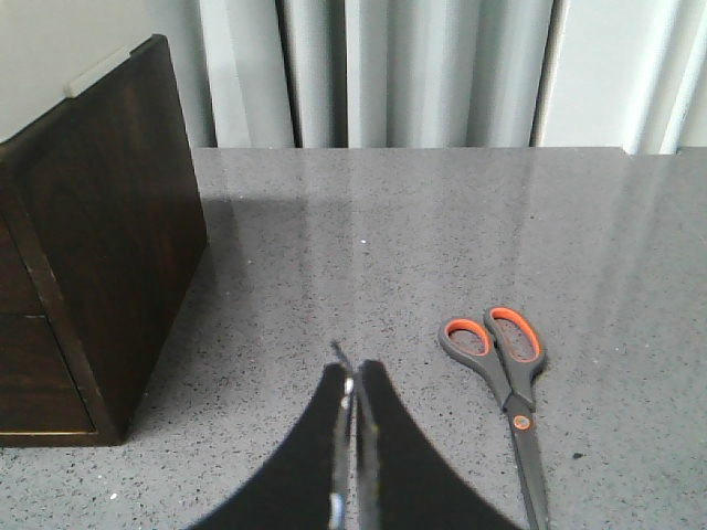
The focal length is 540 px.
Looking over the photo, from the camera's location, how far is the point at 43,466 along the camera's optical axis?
0.35 metres

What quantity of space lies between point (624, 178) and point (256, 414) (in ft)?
1.74

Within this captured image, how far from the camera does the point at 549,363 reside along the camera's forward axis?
1.374 ft

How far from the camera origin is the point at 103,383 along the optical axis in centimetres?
33.8

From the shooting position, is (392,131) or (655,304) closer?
(655,304)

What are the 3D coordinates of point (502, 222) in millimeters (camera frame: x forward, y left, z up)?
(590, -165, 32)

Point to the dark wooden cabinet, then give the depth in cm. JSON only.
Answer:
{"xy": [109, 221], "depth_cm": 34.2}

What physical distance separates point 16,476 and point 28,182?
0.669 ft

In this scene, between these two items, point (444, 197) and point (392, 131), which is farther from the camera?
point (392, 131)

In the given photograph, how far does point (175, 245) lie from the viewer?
0.47 metres

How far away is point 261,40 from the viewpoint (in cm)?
68.1

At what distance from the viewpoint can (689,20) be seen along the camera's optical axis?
24.92 inches

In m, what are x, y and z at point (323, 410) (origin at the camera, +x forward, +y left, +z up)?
(0.088, 0.004, -0.026)

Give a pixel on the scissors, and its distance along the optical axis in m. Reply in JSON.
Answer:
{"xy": [512, 382], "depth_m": 0.393}

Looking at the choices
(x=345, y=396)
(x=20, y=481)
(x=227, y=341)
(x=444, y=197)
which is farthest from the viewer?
(x=444, y=197)

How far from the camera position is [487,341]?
42.6 centimetres

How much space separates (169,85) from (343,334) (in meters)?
0.25

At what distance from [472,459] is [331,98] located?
0.52 meters

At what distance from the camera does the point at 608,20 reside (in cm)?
65.3
